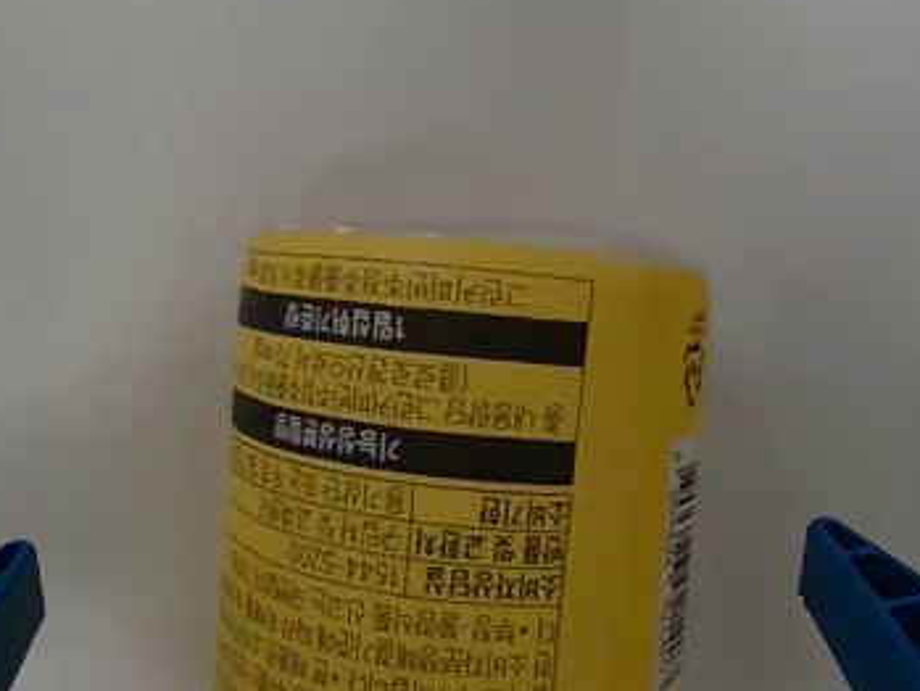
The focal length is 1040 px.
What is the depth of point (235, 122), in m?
0.173
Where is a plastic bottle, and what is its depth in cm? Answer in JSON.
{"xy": [457, 681], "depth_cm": 11.3}
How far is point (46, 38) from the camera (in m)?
0.169
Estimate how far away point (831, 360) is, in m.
0.188
